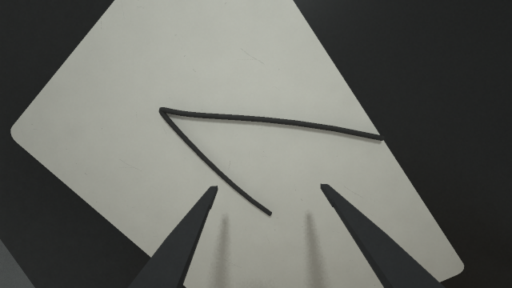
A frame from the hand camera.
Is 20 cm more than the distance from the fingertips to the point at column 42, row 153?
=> No.
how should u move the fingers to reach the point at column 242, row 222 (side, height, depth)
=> Move 2.7 cm to the left, 8.3 cm down and 5.7 cm forward.
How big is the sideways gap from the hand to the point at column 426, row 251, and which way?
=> About 20.5 cm to the right, I think.
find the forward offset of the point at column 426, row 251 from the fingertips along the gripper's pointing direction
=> 4.5 cm forward.
